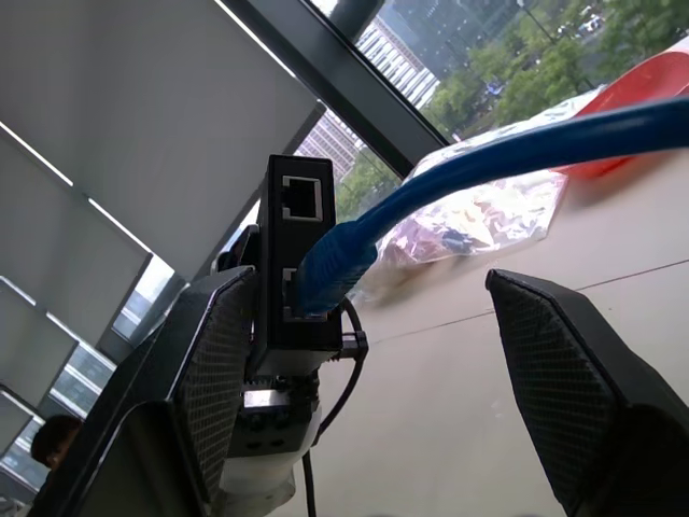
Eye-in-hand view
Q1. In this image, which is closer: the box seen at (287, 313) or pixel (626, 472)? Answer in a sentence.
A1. Of the box seen at (287, 313) and pixel (626, 472), nearest the camera position is pixel (626, 472).

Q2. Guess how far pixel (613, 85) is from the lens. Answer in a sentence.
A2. The estimated depth of pixel (613, 85) from the camera is 44cm.

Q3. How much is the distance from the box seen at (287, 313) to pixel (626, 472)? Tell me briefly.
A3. Straight-line distance, the box seen at (287, 313) to pixel (626, 472): 8cm.

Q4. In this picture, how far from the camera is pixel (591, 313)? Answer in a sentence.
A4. The camera is separated from pixel (591, 313) by 7cm.

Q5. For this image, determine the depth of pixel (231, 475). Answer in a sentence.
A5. Looking through the camera, pixel (231, 475) is about 21cm away.

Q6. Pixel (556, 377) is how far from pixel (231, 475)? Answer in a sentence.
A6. Pixel (556, 377) lies at a distance from pixel (231, 475) of about 19cm.

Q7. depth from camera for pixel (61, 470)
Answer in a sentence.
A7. Relative to the camera, pixel (61, 470) sits at a depth of 6cm.

